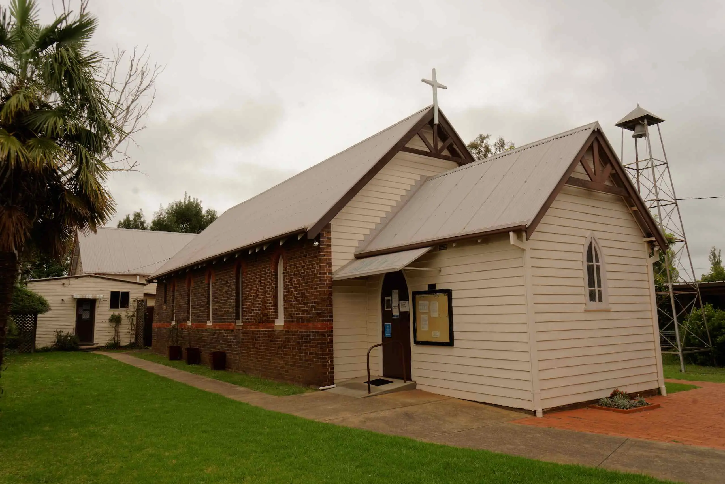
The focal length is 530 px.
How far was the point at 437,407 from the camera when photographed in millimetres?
9711

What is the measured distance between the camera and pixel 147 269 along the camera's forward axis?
33188 mm

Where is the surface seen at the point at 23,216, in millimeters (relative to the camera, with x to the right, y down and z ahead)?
(-5518, -419, 8625)

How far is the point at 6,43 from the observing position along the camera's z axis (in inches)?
348

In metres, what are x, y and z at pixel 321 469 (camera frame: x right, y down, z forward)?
(-0.48, 2.65, 6.17)

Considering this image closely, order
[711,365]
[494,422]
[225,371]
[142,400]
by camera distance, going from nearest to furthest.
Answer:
[494,422] < [142,400] < [225,371] < [711,365]

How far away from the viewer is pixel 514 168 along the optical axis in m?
11.5

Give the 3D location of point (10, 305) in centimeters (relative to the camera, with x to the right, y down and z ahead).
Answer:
(-602, 109, 907)

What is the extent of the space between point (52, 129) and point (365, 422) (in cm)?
720

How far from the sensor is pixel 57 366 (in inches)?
707

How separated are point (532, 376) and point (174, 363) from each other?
14244mm

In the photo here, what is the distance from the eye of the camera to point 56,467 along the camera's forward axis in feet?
21.5

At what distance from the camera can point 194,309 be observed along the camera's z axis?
19891 mm

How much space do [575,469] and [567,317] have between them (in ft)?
14.6

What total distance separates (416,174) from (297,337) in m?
5.50

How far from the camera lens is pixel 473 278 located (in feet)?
33.8

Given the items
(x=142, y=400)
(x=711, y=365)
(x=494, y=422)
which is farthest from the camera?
(x=711, y=365)

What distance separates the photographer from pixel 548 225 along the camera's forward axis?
10.1 meters

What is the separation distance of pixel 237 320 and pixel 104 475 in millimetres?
10246

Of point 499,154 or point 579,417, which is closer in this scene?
point 579,417

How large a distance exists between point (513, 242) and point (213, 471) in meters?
5.90

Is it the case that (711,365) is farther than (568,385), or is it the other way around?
(711,365)

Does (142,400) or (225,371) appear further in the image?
(225,371)
